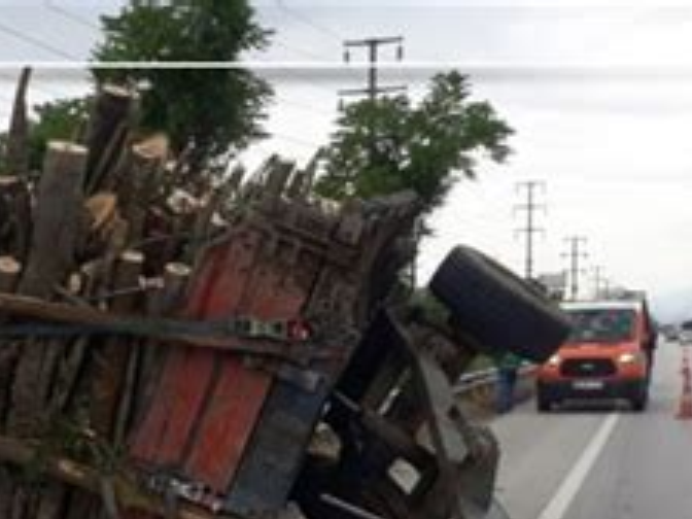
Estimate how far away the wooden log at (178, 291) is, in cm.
665.6
